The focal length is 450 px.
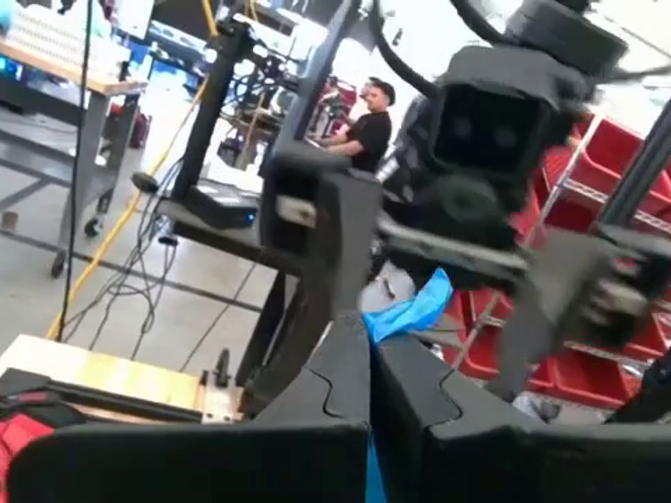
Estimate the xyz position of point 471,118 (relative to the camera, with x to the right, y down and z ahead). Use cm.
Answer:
(6.1, -6.0, 20.5)

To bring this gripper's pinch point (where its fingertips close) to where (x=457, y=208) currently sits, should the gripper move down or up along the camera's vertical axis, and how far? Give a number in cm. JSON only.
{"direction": "up", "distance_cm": 4.1}

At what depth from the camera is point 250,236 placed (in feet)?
3.293

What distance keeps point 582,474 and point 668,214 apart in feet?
8.142

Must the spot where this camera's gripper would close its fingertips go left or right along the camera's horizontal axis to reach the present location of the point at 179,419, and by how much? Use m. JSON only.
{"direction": "left", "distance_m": 0.262}

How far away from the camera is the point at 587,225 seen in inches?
81.70

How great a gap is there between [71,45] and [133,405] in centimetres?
194.1

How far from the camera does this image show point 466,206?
0.218m

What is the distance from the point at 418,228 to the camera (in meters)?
0.224

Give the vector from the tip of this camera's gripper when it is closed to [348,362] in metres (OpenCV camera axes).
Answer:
(-0.006, -0.001, -0.033)

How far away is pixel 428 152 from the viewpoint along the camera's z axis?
0.716ft

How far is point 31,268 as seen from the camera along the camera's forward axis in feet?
7.490

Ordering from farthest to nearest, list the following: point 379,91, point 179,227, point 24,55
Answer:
1. point 379,91
2. point 24,55
3. point 179,227

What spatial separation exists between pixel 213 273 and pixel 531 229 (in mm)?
2000

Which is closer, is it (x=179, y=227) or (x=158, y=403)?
(x=158, y=403)

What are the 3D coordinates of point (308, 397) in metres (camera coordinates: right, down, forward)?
(-0.004, 0.021, 0.064)

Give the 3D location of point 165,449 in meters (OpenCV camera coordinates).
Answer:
(-0.013, 0.015, 0.034)

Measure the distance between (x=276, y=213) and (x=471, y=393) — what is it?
18.1cm

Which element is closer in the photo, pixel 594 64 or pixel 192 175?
pixel 594 64

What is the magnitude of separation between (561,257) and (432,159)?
7.3 cm

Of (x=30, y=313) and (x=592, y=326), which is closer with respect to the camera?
(x=592, y=326)

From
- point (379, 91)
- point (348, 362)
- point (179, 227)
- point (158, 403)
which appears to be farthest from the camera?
point (379, 91)

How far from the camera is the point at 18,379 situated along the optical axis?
2.158ft

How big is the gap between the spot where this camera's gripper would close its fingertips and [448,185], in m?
0.130

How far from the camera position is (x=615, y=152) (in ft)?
6.669

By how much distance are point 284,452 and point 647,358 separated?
2819 millimetres

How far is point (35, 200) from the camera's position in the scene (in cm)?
296.6
